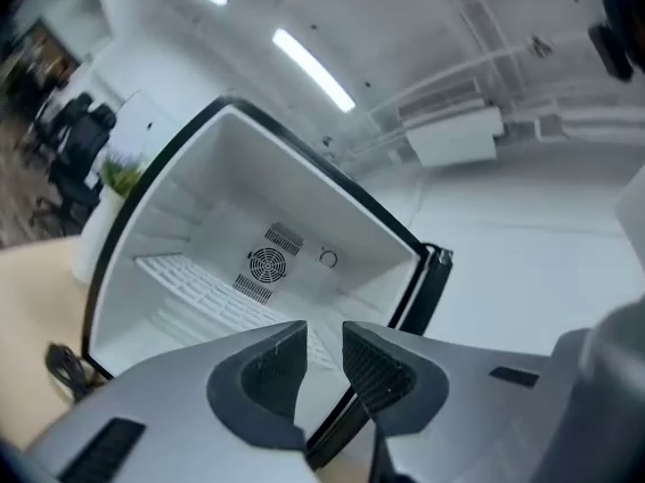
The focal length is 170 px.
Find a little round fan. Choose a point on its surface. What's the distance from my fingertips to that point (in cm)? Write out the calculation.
Where the fingertips would meet: at (336, 318), depth ~ 11.0 cm
Little round fan: at (263, 262), depth ~ 37.6 cm
Forward = object depth - fingertip depth = 37.6 - 11.0 = 26.6 cm
Right of the fingertips ~ -14.6 cm
Down from the fingertips ~ 0.0 cm
Straight-line distance = sqrt(forward**2 + right**2 + down**2) = sqrt(26.6**2 + (-14.6)**2 + 0.0**2) = 30.3 cm
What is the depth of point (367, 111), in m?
2.07
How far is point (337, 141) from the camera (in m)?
2.76
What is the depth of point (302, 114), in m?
2.52
